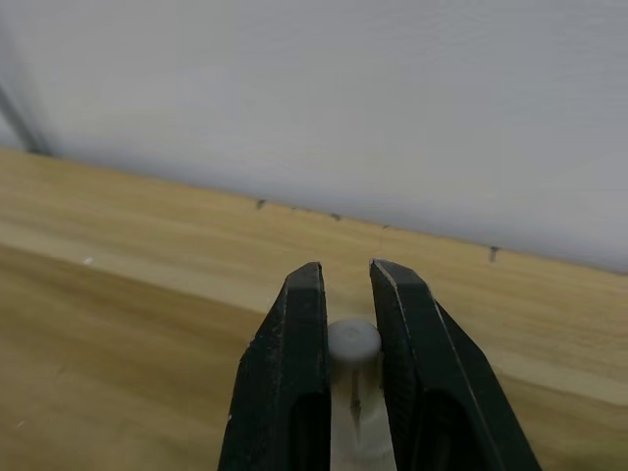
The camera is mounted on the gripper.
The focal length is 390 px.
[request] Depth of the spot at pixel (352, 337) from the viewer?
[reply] ~7.9 centimetres.
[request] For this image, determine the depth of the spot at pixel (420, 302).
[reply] ~7.4 centimetres.
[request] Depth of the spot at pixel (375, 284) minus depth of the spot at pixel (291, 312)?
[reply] ~2.2 centimetres.
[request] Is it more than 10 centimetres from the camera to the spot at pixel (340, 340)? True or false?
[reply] False.
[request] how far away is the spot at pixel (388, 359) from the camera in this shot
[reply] ~7.6 centimetres.
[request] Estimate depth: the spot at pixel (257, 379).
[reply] ~6.3 centimetres.
